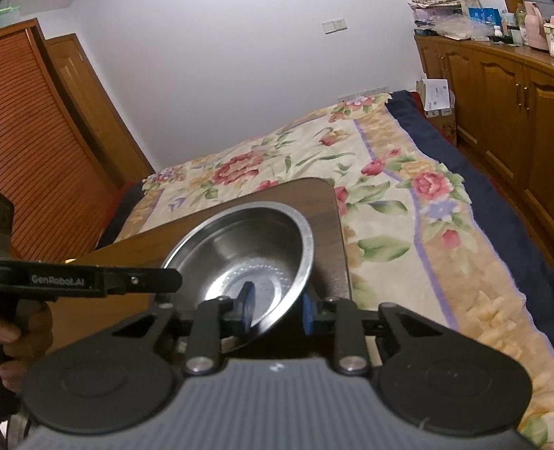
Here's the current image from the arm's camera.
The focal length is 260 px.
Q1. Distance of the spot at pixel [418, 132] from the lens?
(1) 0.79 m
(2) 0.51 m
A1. 1

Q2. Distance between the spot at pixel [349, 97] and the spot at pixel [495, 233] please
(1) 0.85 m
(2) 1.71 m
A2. 2

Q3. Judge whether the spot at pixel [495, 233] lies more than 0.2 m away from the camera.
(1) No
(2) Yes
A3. 2

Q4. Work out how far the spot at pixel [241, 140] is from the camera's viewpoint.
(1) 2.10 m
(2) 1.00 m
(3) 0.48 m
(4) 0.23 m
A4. 1

